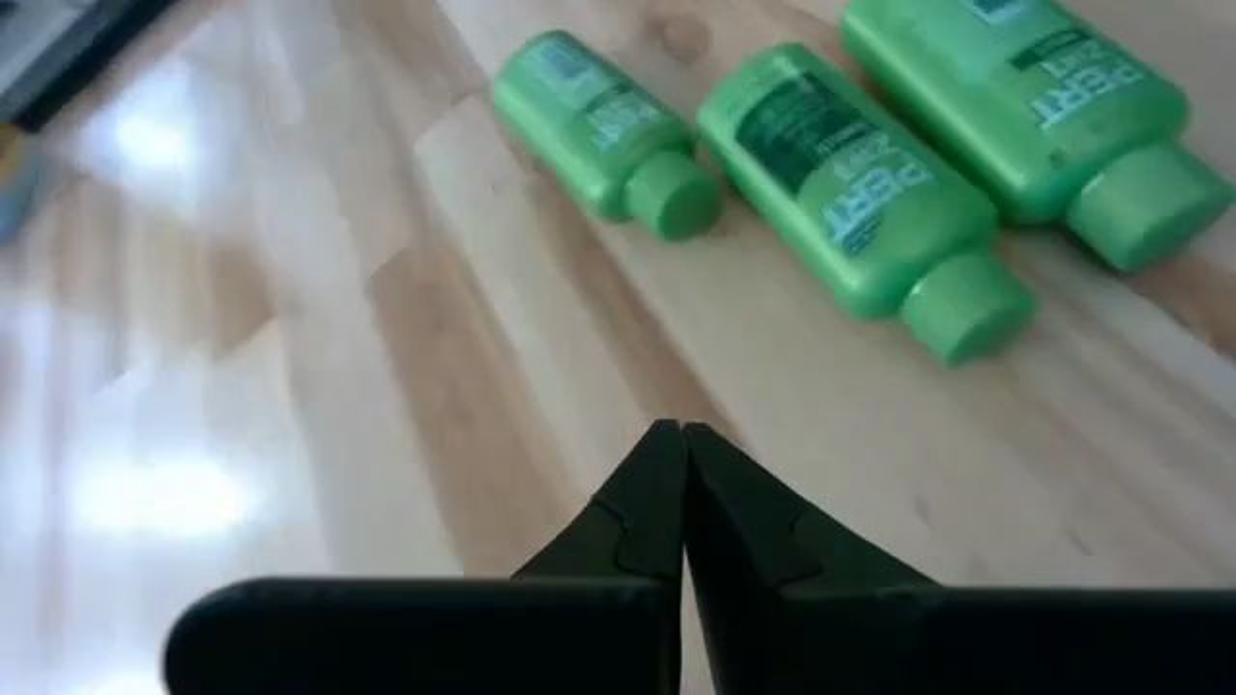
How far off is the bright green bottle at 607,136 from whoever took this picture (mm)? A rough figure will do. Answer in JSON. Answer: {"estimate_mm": 182}
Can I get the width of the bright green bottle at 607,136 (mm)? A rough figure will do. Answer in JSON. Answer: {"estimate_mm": 37}
